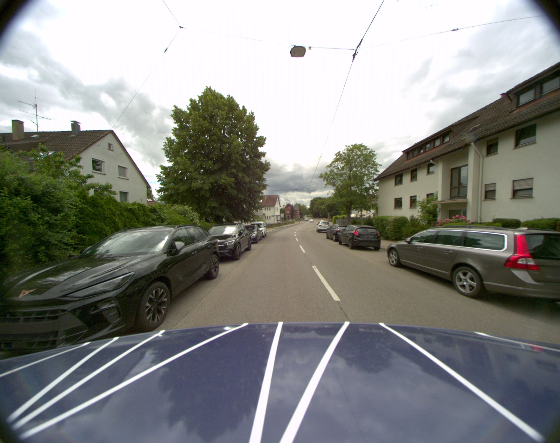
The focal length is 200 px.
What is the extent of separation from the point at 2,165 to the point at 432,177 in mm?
23988

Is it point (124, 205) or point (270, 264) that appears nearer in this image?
point (270, 264)

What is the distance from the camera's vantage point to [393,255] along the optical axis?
7.08 meters

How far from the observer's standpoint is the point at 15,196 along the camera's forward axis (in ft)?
14.8

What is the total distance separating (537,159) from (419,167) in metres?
9.59

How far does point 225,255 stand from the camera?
25.7 ft

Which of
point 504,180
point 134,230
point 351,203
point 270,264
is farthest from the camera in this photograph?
point 351,203

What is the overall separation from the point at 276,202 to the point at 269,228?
3185 centimetres

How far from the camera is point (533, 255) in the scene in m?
3.46

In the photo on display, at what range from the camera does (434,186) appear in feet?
56.7

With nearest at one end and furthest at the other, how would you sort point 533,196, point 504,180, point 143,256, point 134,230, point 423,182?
point 143,256 → point 134,230 → point 533,196 → point 504,180 → point 423,182

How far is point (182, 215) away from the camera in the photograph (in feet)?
41.4

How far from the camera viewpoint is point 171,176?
64.4 feet

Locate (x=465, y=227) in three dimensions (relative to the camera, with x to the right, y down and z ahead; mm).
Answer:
(9866, 228, 10512)

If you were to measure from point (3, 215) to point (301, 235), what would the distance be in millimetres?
20868

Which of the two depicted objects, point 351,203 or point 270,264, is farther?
point 351,203

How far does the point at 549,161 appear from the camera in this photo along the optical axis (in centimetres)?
935

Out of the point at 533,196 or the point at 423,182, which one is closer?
the point at 533,196

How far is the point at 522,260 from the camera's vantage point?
3446 millimetres

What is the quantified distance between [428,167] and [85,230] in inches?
937

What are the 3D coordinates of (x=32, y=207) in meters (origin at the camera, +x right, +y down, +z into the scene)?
(-6.47, -0.43, 5.12)

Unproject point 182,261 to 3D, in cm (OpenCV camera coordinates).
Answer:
(-196, 74, 389)

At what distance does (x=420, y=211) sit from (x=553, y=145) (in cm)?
1025
